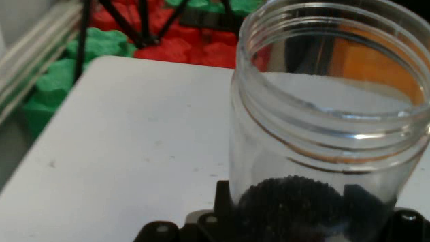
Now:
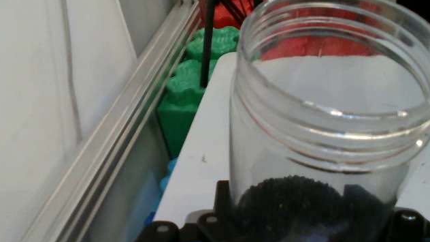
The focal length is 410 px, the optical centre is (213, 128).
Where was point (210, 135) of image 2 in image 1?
[67, 138]
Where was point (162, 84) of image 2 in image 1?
[29, 81]
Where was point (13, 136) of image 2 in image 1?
out of view
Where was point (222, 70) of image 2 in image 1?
[96, 72]
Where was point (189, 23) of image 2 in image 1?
[72, 21]
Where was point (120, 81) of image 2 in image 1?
out of view
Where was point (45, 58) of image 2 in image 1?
out of view
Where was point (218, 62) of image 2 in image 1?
[93, 64]
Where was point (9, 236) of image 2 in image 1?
out of view
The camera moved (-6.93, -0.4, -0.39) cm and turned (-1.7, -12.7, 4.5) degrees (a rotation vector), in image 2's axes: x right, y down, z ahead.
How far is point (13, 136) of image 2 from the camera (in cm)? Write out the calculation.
Same point in image 1: out of view, so can't triangulate
Depth by eye: about 57.5 cm
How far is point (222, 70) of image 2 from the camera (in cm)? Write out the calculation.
Same point in image 1: (96, 72)
Lens distortion: small
Corrected for the turn = (96, 72) rotated by (1.7, 12.7, -4.5) degrees = (185, 67)
Parallax in x = 185 - 222 = -37 px
Pixels from centre = 185 - 213 = -28 px
Depth = (focal length * move right - pixels from centre * move ahead) / parallax = (410 * (-6.93) - (-28) * (-0.39)) / (-37) = (-2841.3 - 10.92) / (-37) = -2852.22 / (-37) = 77.1 cm
